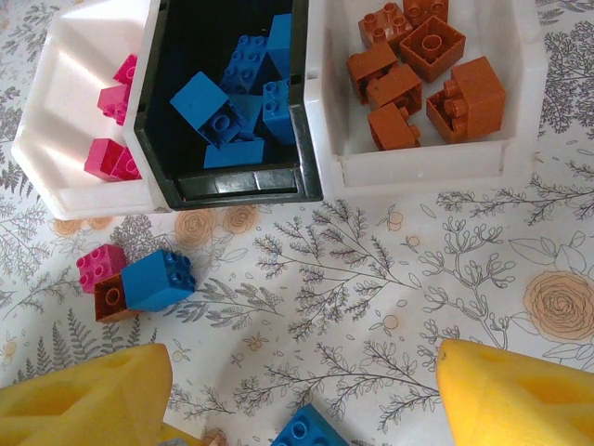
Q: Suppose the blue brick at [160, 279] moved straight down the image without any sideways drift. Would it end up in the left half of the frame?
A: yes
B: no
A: A
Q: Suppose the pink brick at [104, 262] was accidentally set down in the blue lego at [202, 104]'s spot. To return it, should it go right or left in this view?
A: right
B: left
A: B
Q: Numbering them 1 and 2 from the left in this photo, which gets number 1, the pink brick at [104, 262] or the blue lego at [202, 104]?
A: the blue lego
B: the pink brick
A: B
